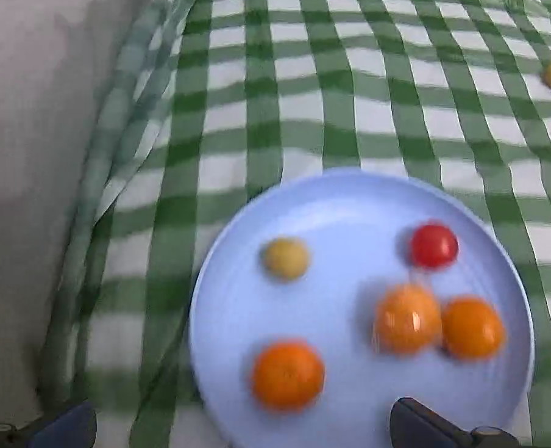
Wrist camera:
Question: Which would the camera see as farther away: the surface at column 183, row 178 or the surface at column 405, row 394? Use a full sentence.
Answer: When the surface at column 183, row 178 and the surface at column 405, row 394 are compared by camera distance, the farther is the surface at column 183, row 178.

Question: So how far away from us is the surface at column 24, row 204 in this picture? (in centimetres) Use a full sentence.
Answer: The photo places the surface at column 24, row 204 at a depth of 21.5 centimetres.

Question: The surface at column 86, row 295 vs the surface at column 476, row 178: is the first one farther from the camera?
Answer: No.

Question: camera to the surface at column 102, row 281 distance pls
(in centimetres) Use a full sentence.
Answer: The camera's distance to the surface at column 102, row 281 comes out to 26.3 centimetres.

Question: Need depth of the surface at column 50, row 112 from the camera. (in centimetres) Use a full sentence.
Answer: Along the camera's viewing axis, the surface at column 50, row 112 is 24.1 centimetres out.

